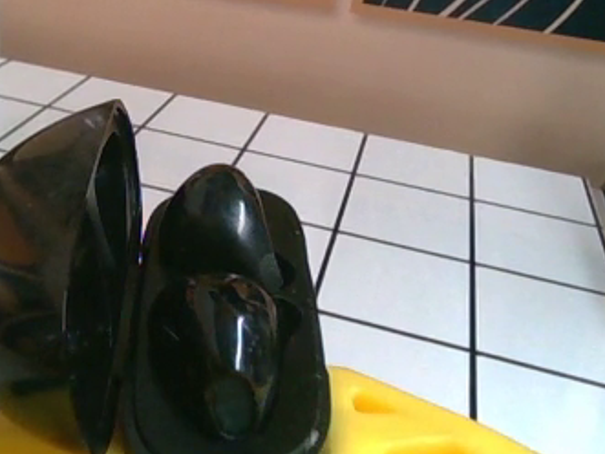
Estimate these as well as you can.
Point (205, 50) is farther from the camera than point (220, 215) by 70 cm.
The range from the camera to point (94, 443) is 6 cm.
The camera's distance to point (523, 224) comes out to 61 cm.
